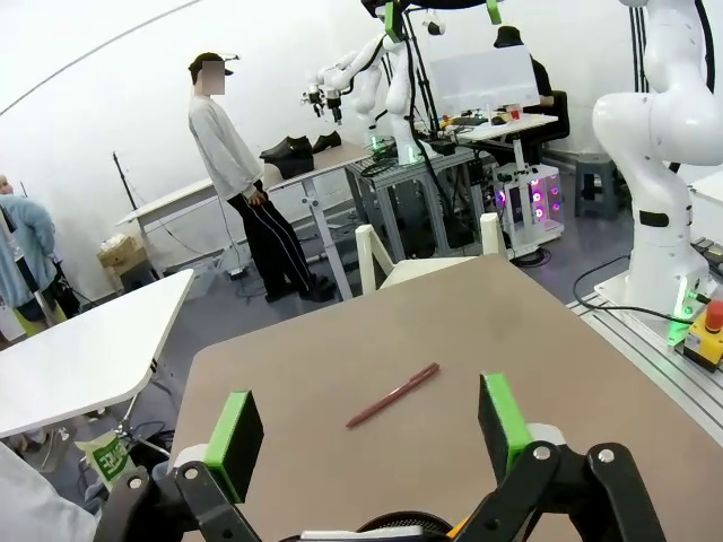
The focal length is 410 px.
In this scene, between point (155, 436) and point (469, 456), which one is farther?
point (155, 436)

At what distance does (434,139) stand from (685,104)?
2.073m

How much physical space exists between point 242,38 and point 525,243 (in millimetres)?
3122

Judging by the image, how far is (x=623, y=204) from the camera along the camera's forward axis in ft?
8.951

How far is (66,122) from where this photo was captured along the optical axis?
10.281ft

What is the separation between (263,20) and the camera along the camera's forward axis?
10.825 ft

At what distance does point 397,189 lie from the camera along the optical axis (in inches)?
116.59

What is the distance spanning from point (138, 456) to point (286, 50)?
356.9cm

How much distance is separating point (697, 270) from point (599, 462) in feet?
2.470

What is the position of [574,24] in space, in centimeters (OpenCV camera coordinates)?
(184.2, -224.1, 276.0)

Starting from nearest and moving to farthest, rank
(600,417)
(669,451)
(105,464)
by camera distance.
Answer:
(669,451), (600,417), (105,464)

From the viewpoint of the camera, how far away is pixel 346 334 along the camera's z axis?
0.648 metres

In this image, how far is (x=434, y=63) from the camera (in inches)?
90.33

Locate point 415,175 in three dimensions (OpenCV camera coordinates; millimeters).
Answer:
(279, -573, 2189)

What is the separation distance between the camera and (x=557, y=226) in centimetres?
257.6

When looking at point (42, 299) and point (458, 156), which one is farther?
point (458, 156)

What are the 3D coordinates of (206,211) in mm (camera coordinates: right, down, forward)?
(-1512, -654, 3693)

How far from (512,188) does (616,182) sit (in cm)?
106.2

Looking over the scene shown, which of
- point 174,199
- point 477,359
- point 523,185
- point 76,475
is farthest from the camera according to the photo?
point 174,199

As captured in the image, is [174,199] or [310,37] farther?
[310,37]

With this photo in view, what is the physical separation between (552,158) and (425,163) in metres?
2.465

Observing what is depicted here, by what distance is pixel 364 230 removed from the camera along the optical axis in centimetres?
118.5

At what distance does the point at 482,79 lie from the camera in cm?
218.3
